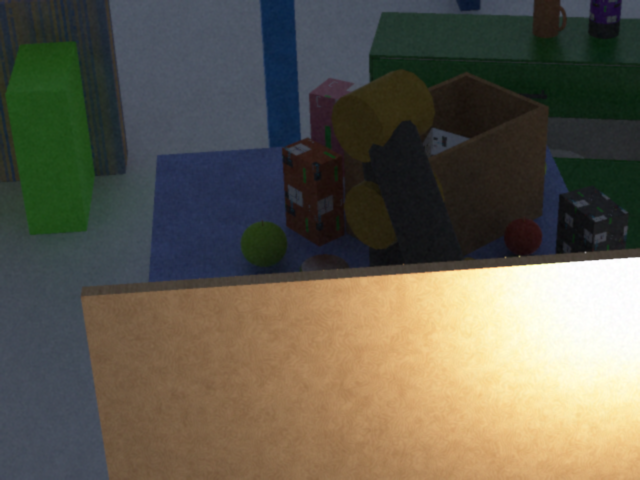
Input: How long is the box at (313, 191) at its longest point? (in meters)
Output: close to 0.19 metres
